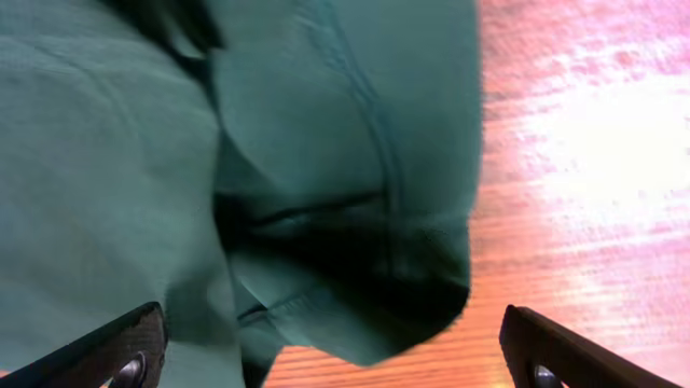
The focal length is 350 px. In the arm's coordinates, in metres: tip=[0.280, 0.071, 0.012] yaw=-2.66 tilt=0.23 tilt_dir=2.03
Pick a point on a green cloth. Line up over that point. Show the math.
Green cloth: pixel (238, 177)
Spot straight below the gripper: (342, 256)
Error right in the image ≈ -0.029 m
Error up in the image ≈ 0.030 m
Image right, in the arm's axes = (cos(yaw), sin(yaw)) = (cos(-2.66), sin(-2.66)) = (-0.886, -0.463)
Image up, in the arm's axes = (-sin(yaw), cos(yaw)) = (0.463, -0.886)
Move = error right × image right + error up × image up = -0.029 × (-0.886, -0.463) + 0.030 × (0.463, -0.886) = (0.040, -0.013) m
New position = tip + move = (0.280, 0.071) + (0.040, -0.013) = (0.320, 0.058) m
Distance to move = √(0.040² + (-0.013)²) = 0.042 m
Lined up before moving (within 0.02 m)? 0.042 ≥ 0.02, so no
